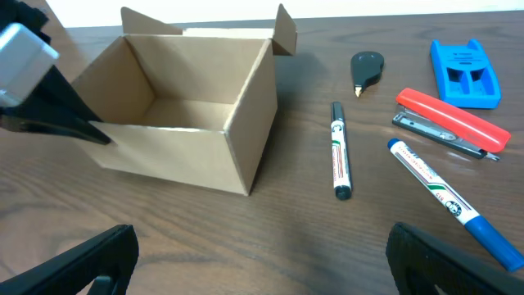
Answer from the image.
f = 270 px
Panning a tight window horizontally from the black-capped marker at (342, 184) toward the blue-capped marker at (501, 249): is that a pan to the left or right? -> Right
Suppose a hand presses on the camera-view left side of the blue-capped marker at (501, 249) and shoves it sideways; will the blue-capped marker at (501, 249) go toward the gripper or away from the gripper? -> Away from the gripper
